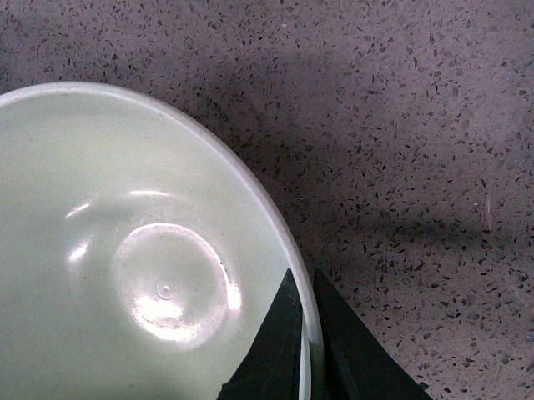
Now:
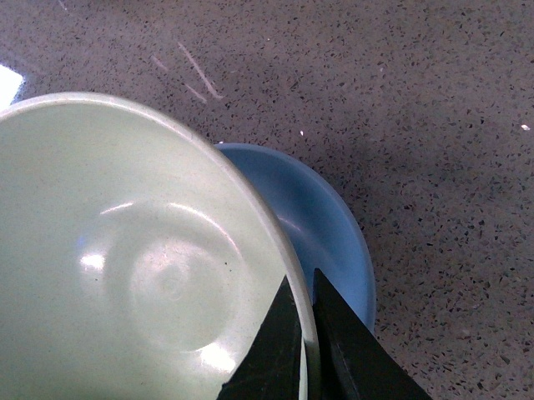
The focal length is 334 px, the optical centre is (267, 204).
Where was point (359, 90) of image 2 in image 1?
out of view
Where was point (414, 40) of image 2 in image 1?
out of view
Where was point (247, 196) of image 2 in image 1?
moved
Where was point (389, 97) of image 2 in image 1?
out of view
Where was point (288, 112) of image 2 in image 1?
out of view
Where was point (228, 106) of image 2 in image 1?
out of view
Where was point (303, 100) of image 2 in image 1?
out of view
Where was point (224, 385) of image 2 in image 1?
moved
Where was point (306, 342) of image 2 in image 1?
on the gripper
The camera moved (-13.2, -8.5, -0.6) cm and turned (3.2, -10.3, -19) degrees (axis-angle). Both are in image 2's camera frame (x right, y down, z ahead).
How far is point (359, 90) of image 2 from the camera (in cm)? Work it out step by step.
Same point in image 1: out of view, so can't triangulate
Depth by eye ≈ 20.5 cm
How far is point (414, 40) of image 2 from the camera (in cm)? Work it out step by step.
Same point in image 1: out of view, so can't triangulate
Depth by eye ≈ 20.1 cm
